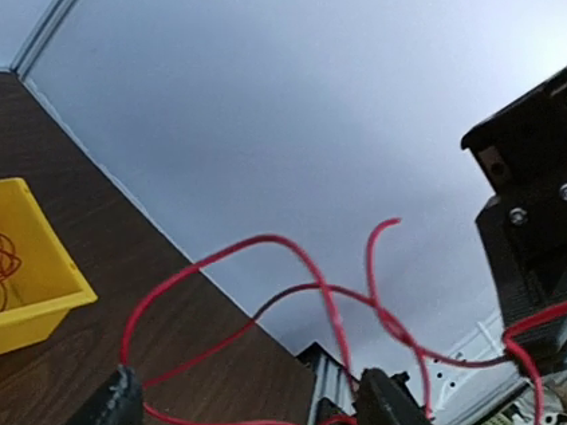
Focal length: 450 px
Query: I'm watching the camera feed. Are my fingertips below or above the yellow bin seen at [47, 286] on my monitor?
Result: The fingertips appear below the yellow bin seen at [47, 286] in the 2D image.
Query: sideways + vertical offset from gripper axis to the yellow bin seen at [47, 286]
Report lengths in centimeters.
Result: Shift 17.4cm to the left and 16.1cm down.
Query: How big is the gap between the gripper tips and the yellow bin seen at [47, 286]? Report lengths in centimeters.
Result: Around 31.9cm to the yellow bin seen at [47, 286].
